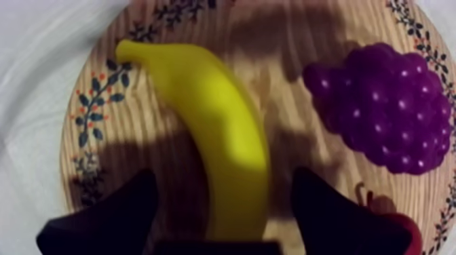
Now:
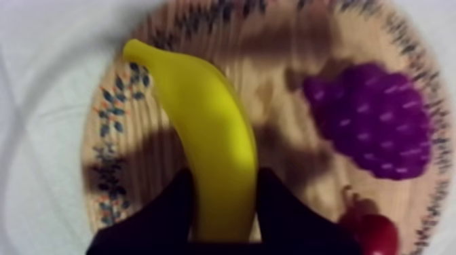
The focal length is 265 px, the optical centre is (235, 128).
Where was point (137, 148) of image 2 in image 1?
[119, 156]
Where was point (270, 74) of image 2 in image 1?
[265, 62]
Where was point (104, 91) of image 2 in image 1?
[79, 95]
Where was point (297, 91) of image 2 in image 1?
[298, 80]
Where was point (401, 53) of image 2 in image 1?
[409, 33]
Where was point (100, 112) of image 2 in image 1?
[76, 119]
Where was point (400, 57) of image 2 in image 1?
[409, 37]
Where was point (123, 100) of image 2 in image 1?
[100, 103]
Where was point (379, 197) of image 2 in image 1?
[394, 192]
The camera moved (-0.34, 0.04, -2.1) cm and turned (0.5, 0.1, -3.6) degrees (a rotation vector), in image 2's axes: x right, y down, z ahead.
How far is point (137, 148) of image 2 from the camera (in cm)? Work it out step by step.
Match in image 1: (119, 156)
Lens distortion: too large to triangulate
Depth ≈ 15.5 cm
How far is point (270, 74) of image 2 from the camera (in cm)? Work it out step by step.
Match in image 1: (265, 62)
Lens distortion: small
Corrected for the turn = (265, 62) rotated by (-0.5, -0.1, 3.6) degrees = (268, 66)
Disparity in y = 66 - 74 = -8 px, too small to triangulate
Depth ≈ 16.5 cm
